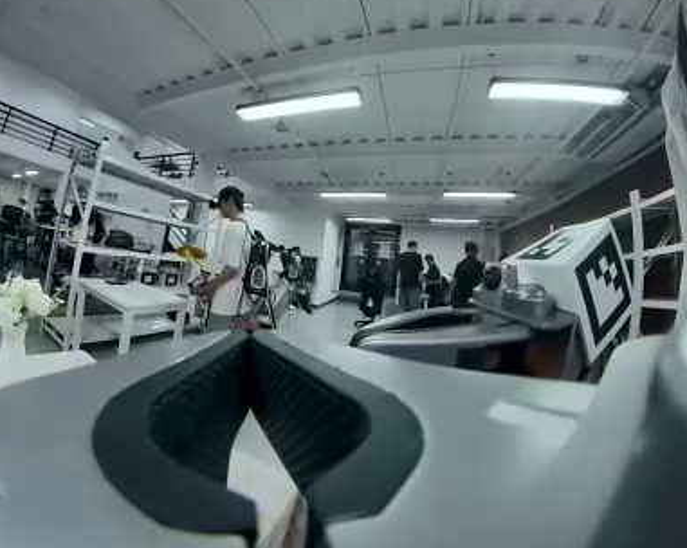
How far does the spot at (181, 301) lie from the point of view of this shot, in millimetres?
Approximately 1937 millimetres
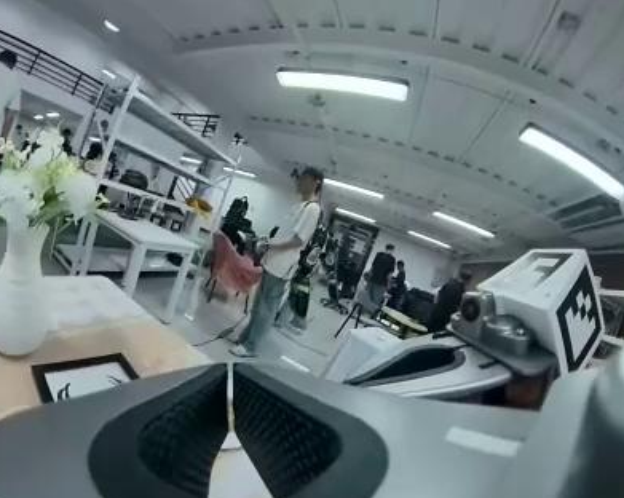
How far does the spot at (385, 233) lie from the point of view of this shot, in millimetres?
Approximately 5242 millimetres
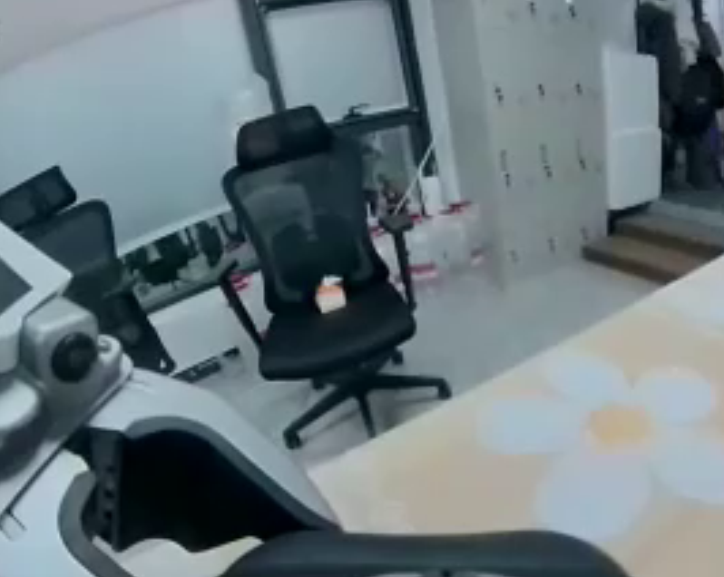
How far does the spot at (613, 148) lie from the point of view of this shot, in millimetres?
Approximately 2275 millimetres
